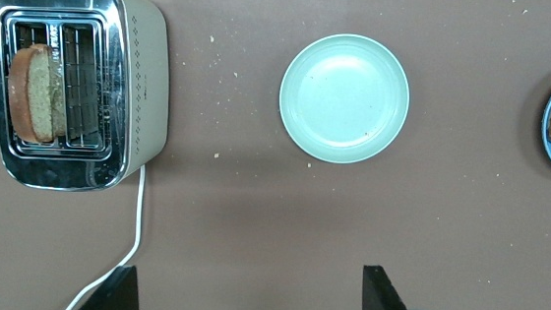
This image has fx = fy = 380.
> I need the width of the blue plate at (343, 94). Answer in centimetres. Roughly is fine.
20 cm.
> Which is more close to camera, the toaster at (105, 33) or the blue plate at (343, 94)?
The toaster.
